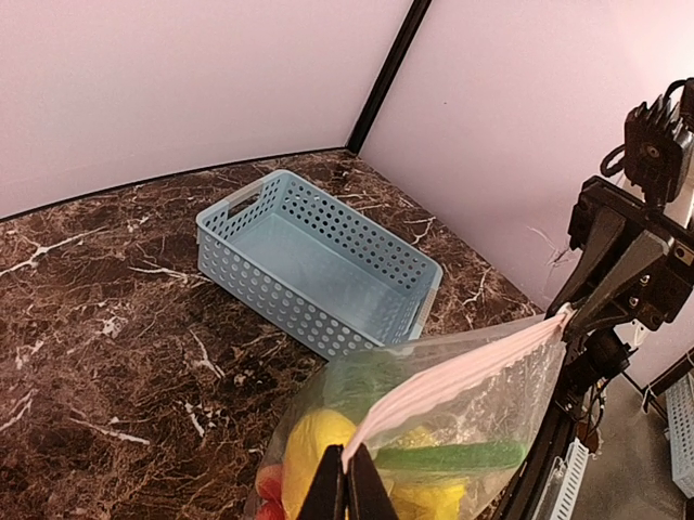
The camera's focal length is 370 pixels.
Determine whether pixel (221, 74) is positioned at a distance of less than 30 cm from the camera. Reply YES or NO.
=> NO
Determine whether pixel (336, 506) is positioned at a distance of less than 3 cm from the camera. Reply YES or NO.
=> NO
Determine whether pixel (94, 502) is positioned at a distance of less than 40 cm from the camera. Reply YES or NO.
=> YES
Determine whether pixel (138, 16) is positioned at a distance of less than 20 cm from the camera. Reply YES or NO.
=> NO
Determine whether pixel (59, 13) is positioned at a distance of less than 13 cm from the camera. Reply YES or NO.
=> NO
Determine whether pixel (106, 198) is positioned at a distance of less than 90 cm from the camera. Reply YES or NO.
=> YES
